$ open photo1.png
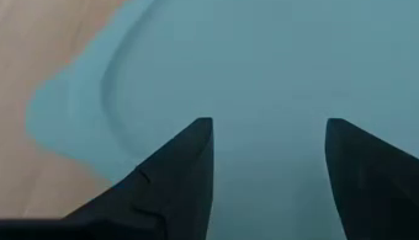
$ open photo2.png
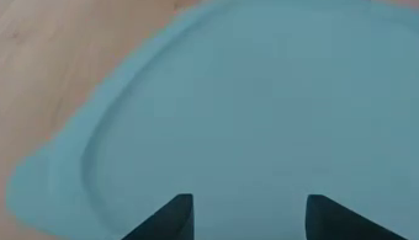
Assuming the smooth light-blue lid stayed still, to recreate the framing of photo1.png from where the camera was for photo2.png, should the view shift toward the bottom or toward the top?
toward the bottom

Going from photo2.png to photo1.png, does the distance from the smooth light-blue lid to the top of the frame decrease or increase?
decrease

